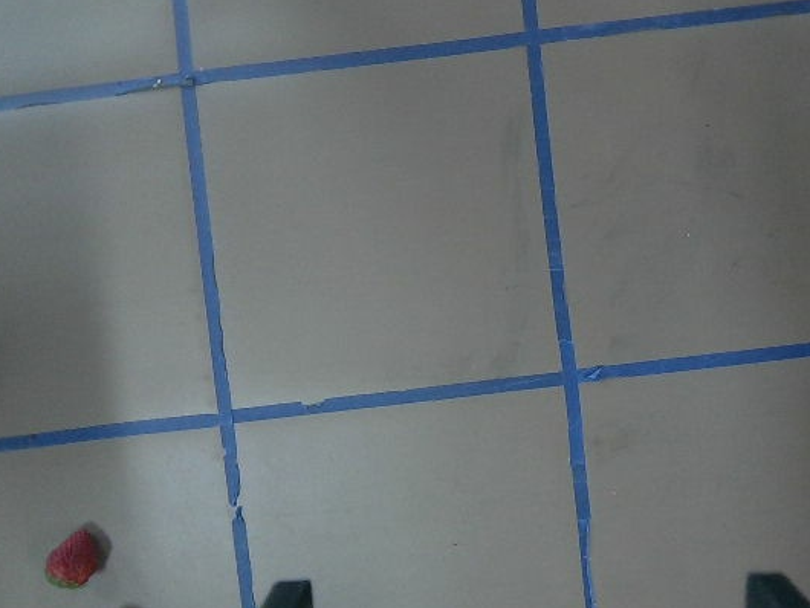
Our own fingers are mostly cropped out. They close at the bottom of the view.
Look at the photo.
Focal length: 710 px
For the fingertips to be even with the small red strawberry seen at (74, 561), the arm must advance 301 mm.
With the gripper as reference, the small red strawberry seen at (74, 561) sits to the left.
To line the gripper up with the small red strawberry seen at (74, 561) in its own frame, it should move 283 mm left and 125 mm down.
